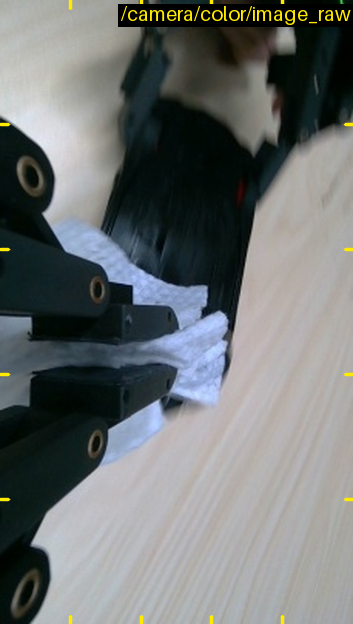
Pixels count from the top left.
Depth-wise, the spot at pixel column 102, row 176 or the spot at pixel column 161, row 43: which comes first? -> the spot at pixel column 161, row 43
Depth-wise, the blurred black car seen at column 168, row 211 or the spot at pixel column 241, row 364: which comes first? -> the blurred black car seen at column 168, row 211
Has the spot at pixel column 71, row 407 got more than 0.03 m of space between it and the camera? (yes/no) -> yes
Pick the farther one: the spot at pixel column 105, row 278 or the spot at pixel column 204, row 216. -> the spot at pixel column 204, row 216
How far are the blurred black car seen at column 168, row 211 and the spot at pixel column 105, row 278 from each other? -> 0.07 m
